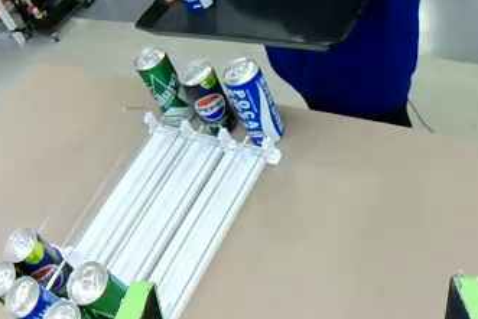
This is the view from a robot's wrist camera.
Operator: Quick check: how far is the can at pixel (246,84) from the black tray at pixel (309,15)? Round it. Use a full sentence.
Robot: The distance separating the can at pixel (246,84) and the black tray at pixel (309,15) is roughly 15 cm.
Operator: For a 7 cm opening, is the can at pixel (246,84) narrow enough?
Robot: yes
